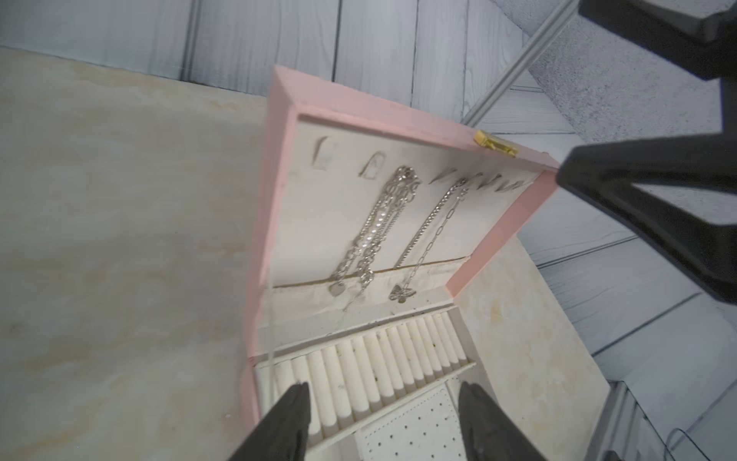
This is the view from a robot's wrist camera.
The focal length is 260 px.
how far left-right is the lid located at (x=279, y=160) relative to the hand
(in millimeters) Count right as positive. -32
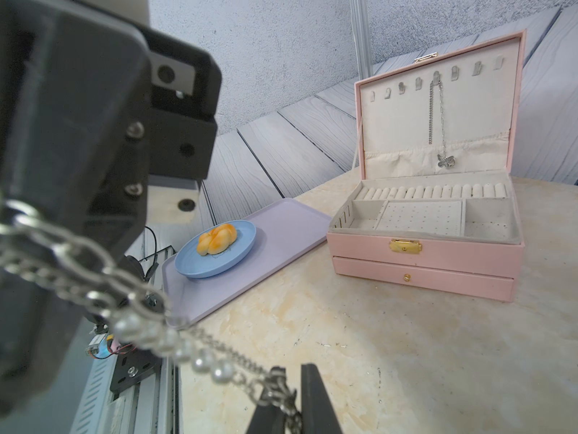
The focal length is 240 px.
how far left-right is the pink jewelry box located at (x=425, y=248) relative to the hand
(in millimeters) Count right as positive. 160
